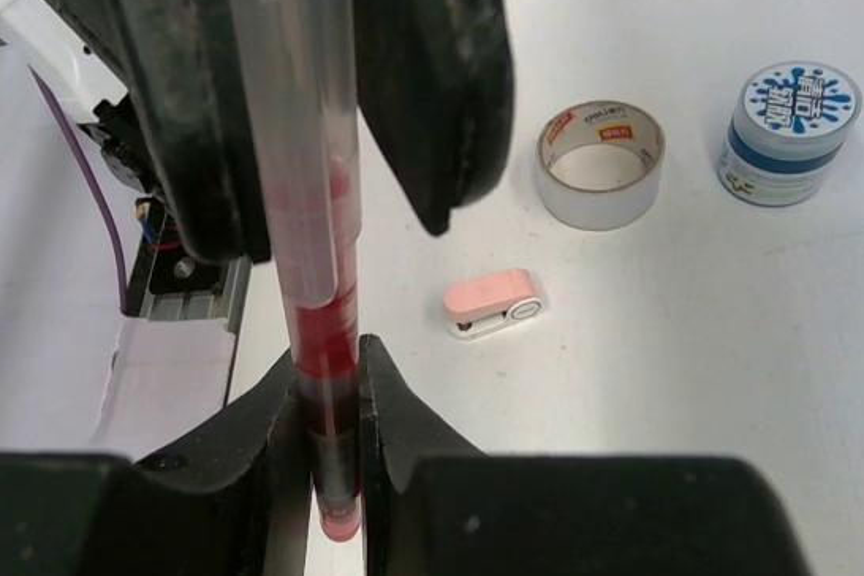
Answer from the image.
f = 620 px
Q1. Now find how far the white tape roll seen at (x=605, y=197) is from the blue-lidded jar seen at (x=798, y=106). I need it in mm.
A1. 121 millimeters

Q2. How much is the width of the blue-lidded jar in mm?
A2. 62 millimeters

